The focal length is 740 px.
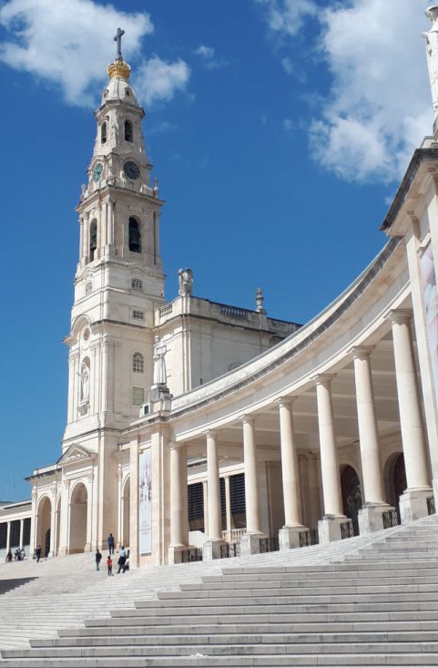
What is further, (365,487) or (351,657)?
(365,487)

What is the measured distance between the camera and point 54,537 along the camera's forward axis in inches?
2308

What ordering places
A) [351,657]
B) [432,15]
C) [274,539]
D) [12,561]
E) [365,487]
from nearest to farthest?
[351,657], [432,15], [365,487], [274,539], [12,561]

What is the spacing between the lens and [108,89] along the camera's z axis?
70.7 metres

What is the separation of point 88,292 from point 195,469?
2137cm

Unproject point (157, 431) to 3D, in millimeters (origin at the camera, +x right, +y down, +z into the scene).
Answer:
(-3038, 4779, 36227)

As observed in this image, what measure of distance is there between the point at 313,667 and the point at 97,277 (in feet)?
177

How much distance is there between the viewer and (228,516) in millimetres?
44055

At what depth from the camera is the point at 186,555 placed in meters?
34.0

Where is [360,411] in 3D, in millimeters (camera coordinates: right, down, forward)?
(4323, 2377, 22824)

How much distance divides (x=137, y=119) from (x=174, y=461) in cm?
4384

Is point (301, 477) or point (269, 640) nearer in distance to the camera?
point (269, 640)

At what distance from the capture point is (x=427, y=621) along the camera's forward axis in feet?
35.6

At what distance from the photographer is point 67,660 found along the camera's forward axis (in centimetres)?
1165

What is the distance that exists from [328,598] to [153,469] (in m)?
24.2

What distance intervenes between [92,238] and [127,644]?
2230 inches

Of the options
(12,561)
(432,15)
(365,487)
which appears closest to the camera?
(432,15)

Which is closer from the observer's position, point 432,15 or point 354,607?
point 354,607

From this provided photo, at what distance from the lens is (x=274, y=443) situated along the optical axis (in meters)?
39.3

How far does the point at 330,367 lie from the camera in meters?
25.6

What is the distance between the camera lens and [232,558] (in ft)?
90.1

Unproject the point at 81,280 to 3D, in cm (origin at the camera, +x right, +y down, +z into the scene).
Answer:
(-1190, -463, 6454)

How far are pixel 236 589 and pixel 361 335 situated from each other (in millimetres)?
11249
